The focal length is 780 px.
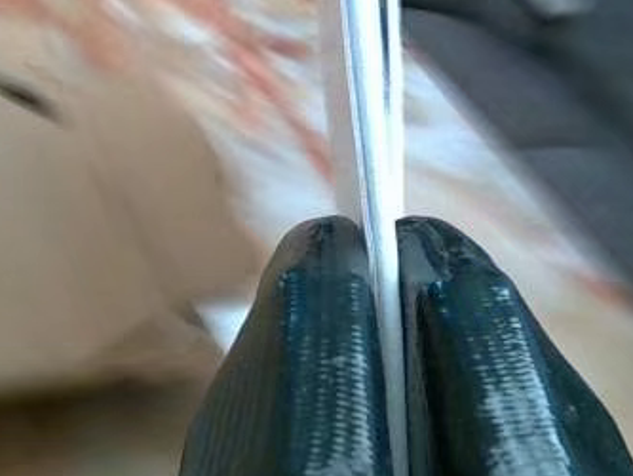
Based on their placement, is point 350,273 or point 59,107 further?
point 59,107

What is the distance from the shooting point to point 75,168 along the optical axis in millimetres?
202

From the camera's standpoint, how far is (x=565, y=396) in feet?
0.212

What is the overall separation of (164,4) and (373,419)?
35.3 cm

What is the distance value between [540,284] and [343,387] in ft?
0.998

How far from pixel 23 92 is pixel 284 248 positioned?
17.0cm

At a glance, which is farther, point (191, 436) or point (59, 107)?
point (59, 107)

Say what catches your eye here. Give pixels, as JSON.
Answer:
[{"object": "thin white sheet", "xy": [352, 19]}]

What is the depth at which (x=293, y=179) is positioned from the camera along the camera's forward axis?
0.310 m

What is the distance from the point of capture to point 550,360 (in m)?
0.068

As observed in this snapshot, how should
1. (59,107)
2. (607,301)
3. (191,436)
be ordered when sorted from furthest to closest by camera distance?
(607,301) → (59,107) → (191,436)

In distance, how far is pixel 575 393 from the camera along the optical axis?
0.066 metres

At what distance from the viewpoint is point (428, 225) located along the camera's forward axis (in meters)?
0.086

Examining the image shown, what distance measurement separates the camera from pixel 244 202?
0.897ft

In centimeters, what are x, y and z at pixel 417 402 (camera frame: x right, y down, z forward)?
(0.9, 1.4, 6.9)

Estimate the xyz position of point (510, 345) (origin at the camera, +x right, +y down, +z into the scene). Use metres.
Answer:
(0.016, 0.009, 0.067)

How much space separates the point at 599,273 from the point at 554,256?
2.9 centimetres

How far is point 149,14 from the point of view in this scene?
36.2 centimetres
